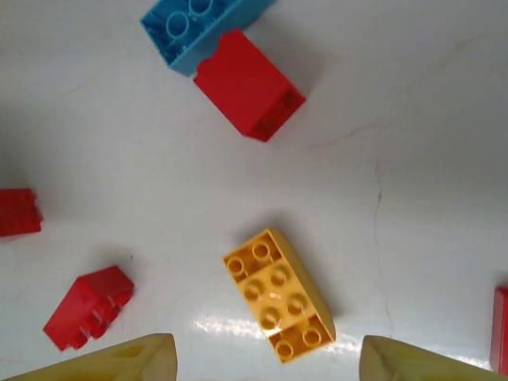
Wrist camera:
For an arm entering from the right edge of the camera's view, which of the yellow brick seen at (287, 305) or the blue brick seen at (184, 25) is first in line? the yellow brick
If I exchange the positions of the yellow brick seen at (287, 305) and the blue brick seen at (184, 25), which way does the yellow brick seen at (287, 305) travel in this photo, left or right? left
